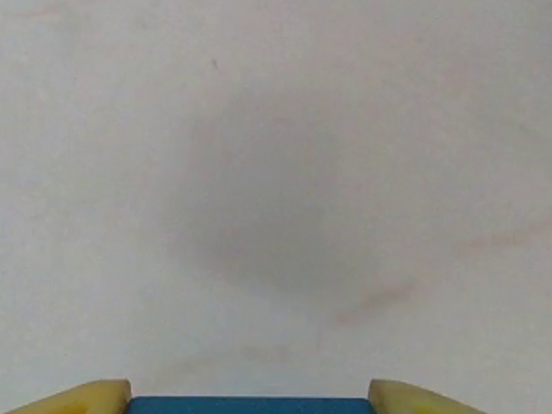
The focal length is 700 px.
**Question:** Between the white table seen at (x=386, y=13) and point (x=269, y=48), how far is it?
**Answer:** The distance is about 0.024 m.

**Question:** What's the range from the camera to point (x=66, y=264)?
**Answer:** Looks like 0.137 m.

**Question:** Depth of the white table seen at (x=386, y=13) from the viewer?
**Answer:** The white table seen at (x=386, y=13) sits about 0.134 m away.

